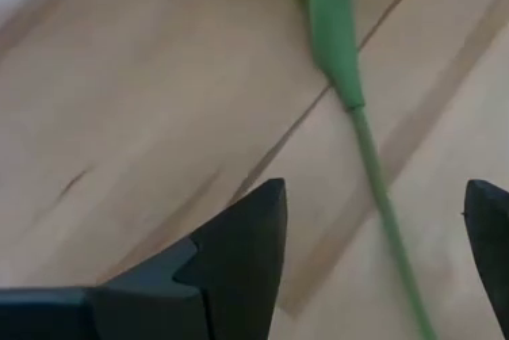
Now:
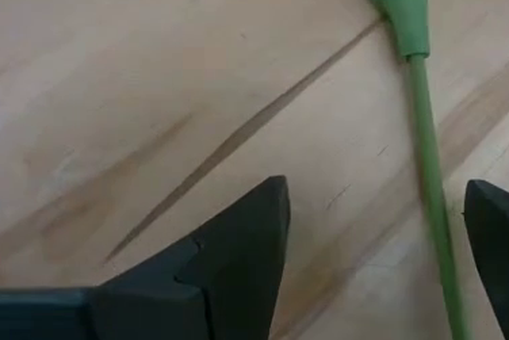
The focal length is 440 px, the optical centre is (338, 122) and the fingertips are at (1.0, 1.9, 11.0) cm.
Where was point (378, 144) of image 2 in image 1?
[340, 173]
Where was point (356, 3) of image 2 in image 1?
[313, 74]
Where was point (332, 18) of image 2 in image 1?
[298, 90]
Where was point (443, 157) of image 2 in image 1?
[385, 175]
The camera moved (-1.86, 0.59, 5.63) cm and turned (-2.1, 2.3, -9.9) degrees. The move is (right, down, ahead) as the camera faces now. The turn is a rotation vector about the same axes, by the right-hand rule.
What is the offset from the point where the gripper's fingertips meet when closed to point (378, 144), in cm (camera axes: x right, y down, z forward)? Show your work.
Match in image 1: (340, 173)
Lens distortion: small
Corrected for the turn = (340, 173) rotated by (2.1, -2.3, 9.9) degrees = (315, 155)
Parallax in x = 315 − 378 = -63 px
Pixels from centre = 315 − 338 = -23 px
Depth = (focal length × move right − pixels from centre × move ahead) ÷ parallax = (440 × (-1.86) − (-23) × 5.63) ÷ (-63) = (-818.4 − (-129.49)) ÷ (-63) = -688.91 ÷ (-63) = 10.9 cm
Right of the camera = (x − centre x) × depth ÷ focal length = (378 − 338) × 10.9 ÷ 440 = 1.0 cm
Down from the camera = (y − centre y) × depth ÷ focal length = (144 − 122) × 10.9 ÷ 440 = 0.5 cm
Offset = (right, down, depth) − fingertips = (1.0, 0.5, 10.9) − (1.0, 1.9, 11.0) = (0.0, -1.4, -0.1) cm
Between the fingers? maybe
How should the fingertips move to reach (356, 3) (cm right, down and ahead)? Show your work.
Match in image 1: (313, 74)
Lens distortion: small
Corrected for the turn = (313, 74) rotated by (2.1, -2.3, 9.9) degrees = (305, 52)
Parallax in x = 305 − 356 = -51 px
Pixels from centre = 305 − 338 = -33 px
Depth = (focal length × move right − pixels from centre × move ahead) ÷ parallax = (440 × (-1.86) − (-33) × 5.63) ÷ (-51) = (-818.4 − (-185.79)) ÷ (-51) = -632.61 ÷ (-51) = 12.4 cm
Right of the camera = (x − centre x) × depth ÷ focal length = (356 − 338) × 12.4 ÷ 440 = 0.5 cm
Down from the camera = (y − centre y) × depth ÷ focal length = (3 − 122) × 12.4 ÷ 440 = -3.4 cm
Offset = (right, down, depth) − fingertips = (0.5, -3.4, 12.4) − (1.0, 1.9, 11.0) = (-0.5, -5.3, 1.4) cm
Between the fingers? no
